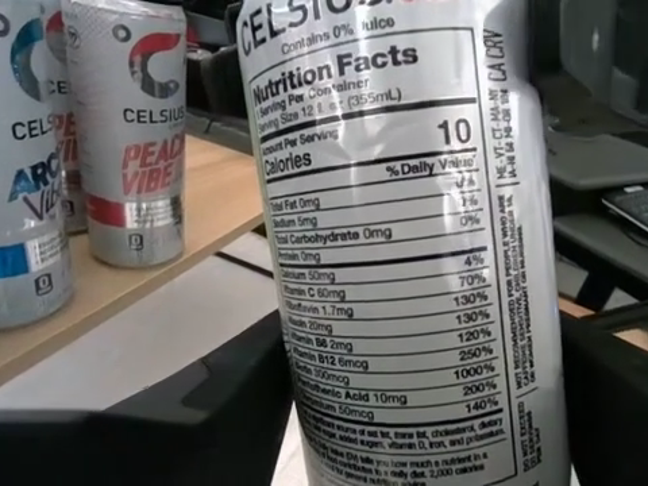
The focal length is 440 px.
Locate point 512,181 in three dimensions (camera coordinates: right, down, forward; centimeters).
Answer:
(3.0, -1.0, 6.7)

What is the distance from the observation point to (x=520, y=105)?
0.222ft

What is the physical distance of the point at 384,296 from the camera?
0.067m

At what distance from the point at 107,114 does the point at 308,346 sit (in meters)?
0.212

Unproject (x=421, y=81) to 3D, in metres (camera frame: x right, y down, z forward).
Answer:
(0.014, -0.024, 0.063)

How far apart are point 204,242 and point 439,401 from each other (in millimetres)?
285

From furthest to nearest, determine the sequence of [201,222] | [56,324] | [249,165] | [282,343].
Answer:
[249,165] → [201,222] → [56,324] → [282,343]

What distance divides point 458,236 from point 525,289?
16 millimetres

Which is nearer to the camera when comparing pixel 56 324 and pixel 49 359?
pixel 56 324

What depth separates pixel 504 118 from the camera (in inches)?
2.59

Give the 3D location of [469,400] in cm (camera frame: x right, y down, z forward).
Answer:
(2.3, 2.5, 6.7)

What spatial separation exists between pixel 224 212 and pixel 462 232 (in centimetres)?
32.8

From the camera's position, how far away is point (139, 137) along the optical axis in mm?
247

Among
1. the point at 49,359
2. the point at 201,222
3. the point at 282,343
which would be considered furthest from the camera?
the point at 49,359

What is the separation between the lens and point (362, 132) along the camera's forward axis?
0.215 feet

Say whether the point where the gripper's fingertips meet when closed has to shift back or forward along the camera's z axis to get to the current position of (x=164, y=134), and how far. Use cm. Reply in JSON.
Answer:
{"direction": "forward", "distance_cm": 14.6}

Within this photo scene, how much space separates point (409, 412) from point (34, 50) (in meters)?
0.206

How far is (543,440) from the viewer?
71 millimetres

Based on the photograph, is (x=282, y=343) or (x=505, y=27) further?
(x=282, y=343)

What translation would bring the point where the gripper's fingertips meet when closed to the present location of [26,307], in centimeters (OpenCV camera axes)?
(-16.5, 1.1, 11.8)

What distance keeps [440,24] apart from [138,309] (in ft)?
1.587

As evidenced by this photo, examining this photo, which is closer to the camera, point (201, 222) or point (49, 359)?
point (201, 222)

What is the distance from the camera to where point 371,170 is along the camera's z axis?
0.215 ft

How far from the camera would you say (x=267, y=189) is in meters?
0.081

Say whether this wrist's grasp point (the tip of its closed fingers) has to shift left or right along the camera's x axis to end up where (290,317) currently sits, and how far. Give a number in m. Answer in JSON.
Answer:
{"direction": "left", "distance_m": 0.027}

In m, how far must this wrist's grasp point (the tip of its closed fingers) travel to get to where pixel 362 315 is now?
0.042

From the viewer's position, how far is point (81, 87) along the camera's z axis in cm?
23.4
